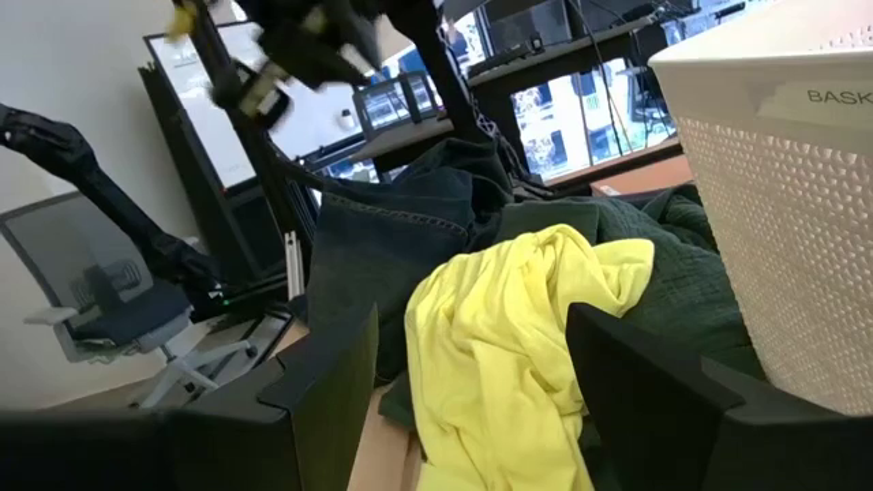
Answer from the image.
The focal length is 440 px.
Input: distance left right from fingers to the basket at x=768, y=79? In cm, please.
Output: 8.2 centimeters right
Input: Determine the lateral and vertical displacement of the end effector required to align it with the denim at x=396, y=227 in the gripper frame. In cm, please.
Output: 5.8 centimeters left and 9.4 centimeters down
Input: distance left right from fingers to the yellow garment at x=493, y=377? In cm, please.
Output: 2.3 centimeters right
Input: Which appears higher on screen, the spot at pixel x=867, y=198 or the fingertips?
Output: The spot at pixel x=867, y=198
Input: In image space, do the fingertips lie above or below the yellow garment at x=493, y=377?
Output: Above
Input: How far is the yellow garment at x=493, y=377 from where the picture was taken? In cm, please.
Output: 27.5 centimeters
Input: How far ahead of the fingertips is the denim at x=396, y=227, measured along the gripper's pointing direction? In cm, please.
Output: 37.2 centimeters
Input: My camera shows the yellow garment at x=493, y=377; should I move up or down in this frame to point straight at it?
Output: Down
